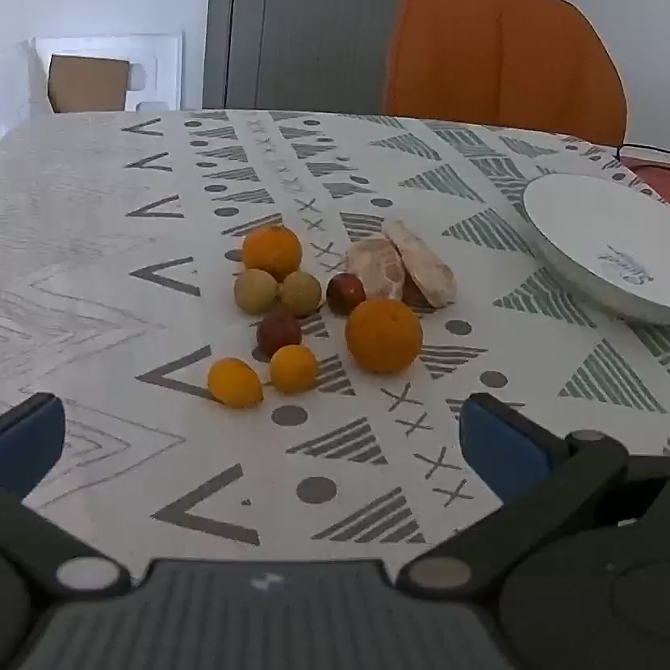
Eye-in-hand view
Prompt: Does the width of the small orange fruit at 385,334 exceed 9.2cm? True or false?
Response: false

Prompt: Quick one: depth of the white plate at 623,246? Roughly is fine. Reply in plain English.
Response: The depth is 47cm.

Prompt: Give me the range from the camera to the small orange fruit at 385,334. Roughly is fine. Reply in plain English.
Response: About 31cm from the camera.

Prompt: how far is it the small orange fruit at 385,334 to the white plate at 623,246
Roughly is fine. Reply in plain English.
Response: My estimate is 30cm.

